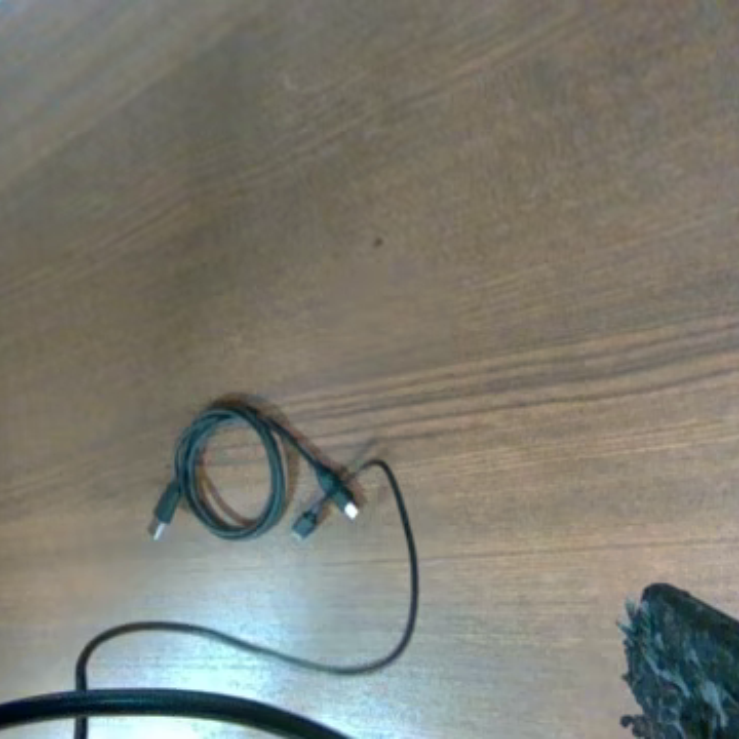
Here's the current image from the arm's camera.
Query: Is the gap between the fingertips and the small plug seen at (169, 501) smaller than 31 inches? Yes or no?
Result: yes
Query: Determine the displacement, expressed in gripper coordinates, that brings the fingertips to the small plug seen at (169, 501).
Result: left 4.1 inches, down 8.0 inches, forward 12.1 inches
